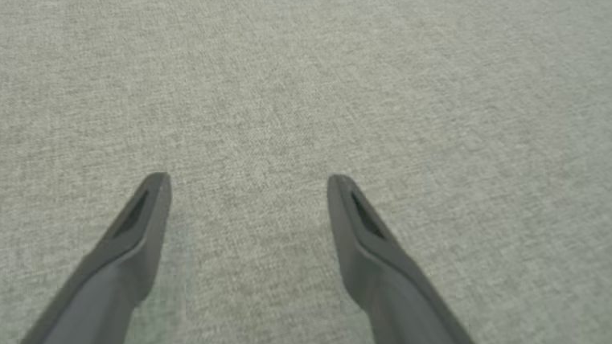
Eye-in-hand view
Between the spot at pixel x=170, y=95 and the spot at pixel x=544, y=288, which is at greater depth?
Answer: the spot at pixel x=170, y=95
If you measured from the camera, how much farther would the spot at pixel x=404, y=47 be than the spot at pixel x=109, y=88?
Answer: 4.9 centimeters
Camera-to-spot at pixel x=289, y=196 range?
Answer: 12.1 centimeters
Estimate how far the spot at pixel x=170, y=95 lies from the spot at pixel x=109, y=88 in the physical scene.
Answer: 2.3 centimeters
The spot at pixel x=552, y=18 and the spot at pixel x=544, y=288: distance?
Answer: 17.7 centimeters
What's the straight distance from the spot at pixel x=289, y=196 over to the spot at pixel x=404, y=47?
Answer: 10.4 centimeters
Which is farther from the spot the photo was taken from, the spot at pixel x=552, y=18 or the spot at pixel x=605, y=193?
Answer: the spot at pixel x=552, y=18
